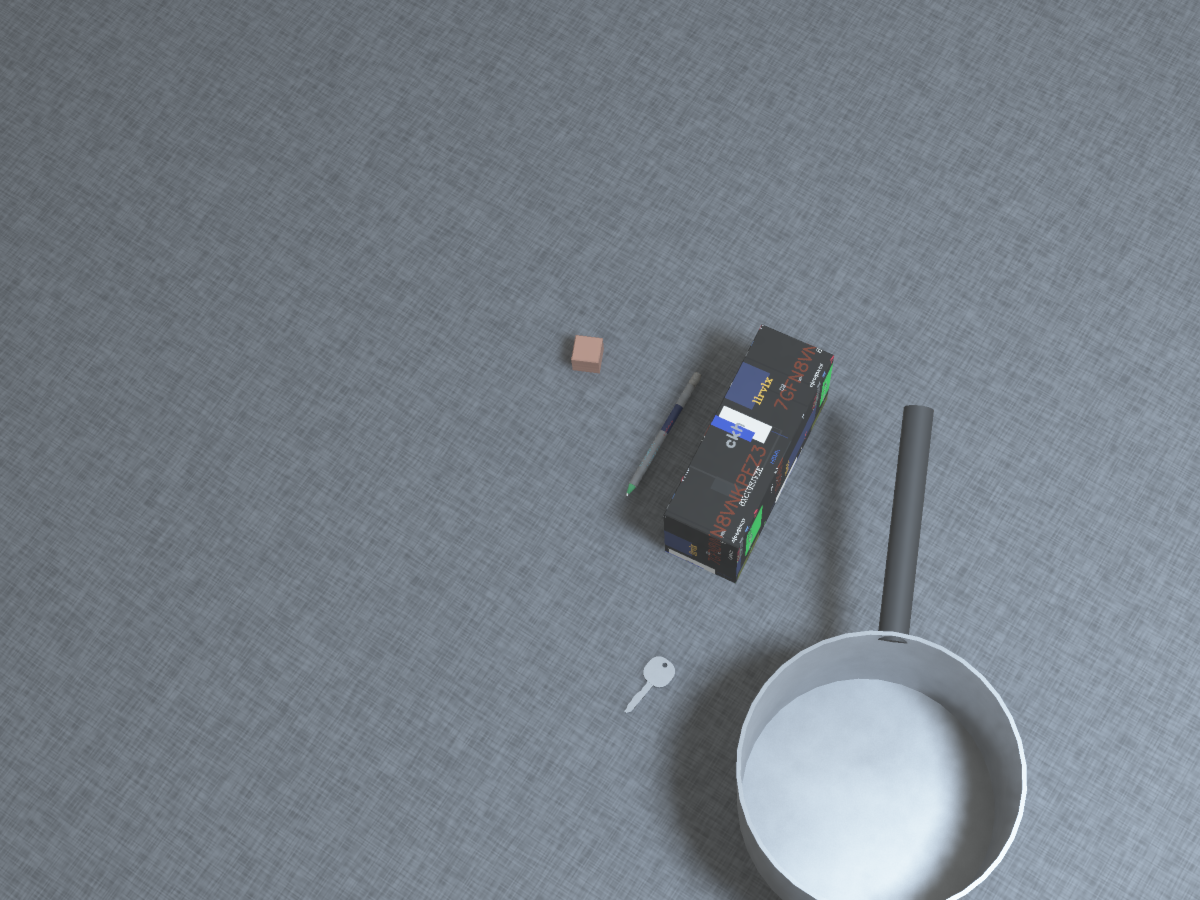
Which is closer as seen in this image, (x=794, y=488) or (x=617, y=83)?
(x=794, y=488)

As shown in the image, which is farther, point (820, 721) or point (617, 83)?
point (617, 83)

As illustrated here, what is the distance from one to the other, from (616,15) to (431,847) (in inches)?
29.37

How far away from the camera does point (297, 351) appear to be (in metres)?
1.584

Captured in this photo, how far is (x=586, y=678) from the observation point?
57.87 inches

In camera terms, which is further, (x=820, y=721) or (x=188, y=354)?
(x=188, y=354)

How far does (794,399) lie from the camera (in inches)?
57.17

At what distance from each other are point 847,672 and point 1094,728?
0.191 m

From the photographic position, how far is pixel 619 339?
1574 millimetres

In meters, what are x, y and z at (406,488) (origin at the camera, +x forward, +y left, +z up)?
(1.535, 0.156, -0.031)

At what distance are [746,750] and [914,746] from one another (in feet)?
0.443

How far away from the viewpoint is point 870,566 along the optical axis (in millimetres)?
1492

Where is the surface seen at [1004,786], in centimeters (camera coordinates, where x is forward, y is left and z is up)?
(137.8, -29.3, -24.3)

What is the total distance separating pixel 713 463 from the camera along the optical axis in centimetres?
143.6

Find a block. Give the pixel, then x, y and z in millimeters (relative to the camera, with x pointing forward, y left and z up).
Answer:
[587,354], at (1546, 10, 78)

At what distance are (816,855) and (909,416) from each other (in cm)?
33.1

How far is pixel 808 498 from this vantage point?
151.6 cm

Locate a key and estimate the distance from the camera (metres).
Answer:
[653, 679], 1.463 metres

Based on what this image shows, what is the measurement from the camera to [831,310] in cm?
157.5
